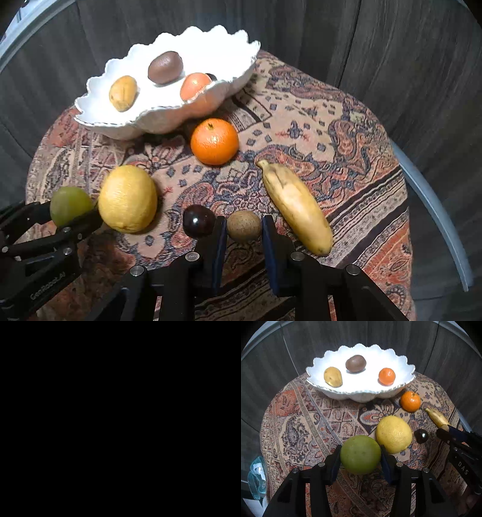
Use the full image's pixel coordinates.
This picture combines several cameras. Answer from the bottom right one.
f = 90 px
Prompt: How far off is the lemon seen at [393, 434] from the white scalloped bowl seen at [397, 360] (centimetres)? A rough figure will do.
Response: 25 cm.

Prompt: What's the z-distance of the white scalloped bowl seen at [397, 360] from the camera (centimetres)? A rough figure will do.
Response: 23 cm.

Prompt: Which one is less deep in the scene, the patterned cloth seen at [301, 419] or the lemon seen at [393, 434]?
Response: The lemon.

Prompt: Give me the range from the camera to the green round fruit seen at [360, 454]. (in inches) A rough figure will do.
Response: 3 in.

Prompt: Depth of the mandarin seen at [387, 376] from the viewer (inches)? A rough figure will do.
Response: 8 in.

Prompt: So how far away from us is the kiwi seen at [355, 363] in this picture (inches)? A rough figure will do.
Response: 9 in.

